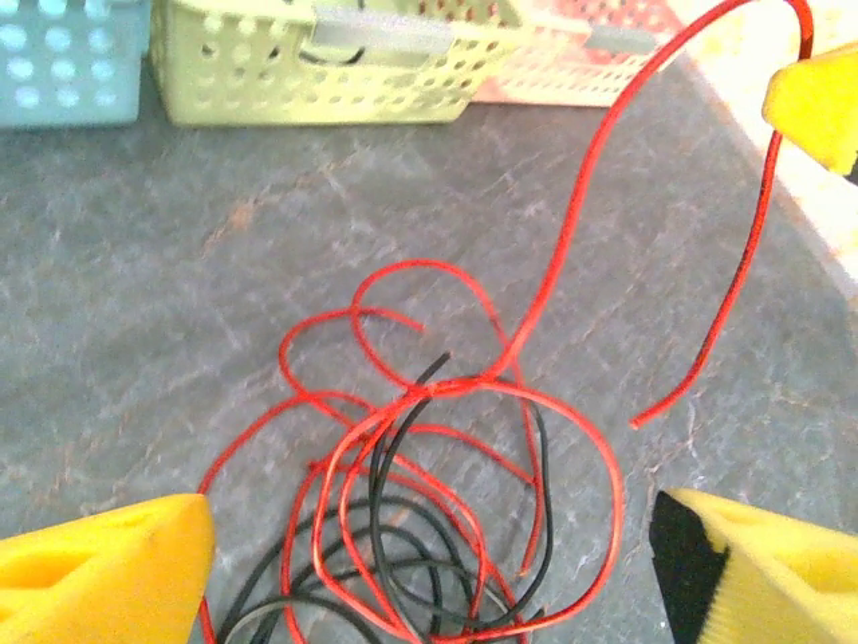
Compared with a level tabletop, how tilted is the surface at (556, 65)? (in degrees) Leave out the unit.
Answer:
77
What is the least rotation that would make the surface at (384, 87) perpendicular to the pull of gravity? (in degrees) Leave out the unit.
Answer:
85
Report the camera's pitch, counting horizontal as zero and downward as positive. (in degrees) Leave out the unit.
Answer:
53
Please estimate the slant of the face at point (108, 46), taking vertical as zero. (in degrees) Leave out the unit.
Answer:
7
